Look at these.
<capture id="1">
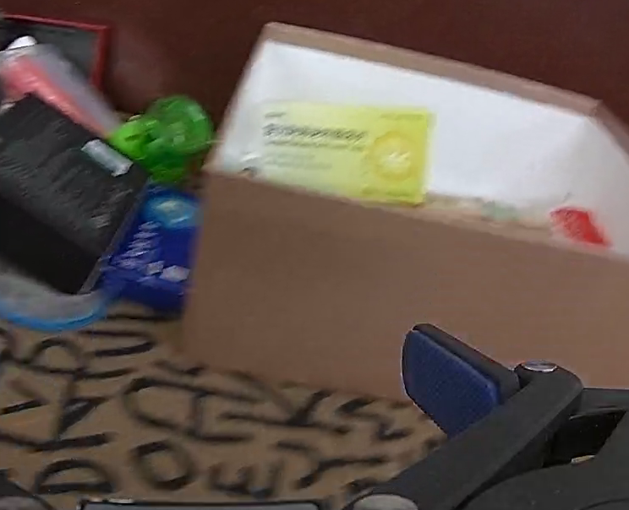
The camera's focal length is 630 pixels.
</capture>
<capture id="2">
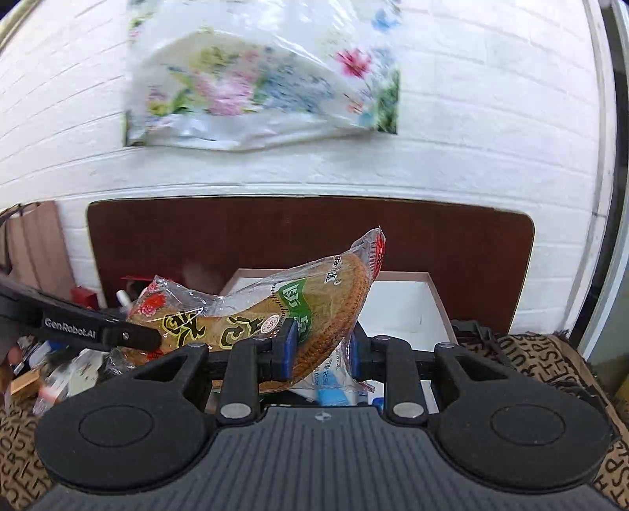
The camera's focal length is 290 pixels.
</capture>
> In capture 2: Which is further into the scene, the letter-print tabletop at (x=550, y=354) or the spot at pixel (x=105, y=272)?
The spot at pixel (x=105, y=272)
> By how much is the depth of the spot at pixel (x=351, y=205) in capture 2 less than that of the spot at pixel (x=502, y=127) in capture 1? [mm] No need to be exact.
103 millimetres
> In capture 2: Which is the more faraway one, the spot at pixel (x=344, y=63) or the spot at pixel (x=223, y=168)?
The spot at pixel (x=223, y=168)
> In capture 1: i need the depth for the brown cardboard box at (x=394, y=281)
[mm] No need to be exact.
Around 290 millimetres
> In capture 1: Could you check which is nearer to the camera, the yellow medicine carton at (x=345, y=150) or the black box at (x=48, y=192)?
The black box
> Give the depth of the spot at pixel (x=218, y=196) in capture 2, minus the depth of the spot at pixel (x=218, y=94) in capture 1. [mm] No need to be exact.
-84 millimetres
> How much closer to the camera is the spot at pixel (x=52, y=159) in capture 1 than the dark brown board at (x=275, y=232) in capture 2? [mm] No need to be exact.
103 millimetres
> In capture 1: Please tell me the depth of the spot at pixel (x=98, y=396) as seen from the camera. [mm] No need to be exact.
Around 285 millimetres
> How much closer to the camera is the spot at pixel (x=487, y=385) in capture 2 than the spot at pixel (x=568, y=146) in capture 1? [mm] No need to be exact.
464 millimetres
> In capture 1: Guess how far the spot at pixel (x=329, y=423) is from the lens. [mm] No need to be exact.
Around 316 millimetres
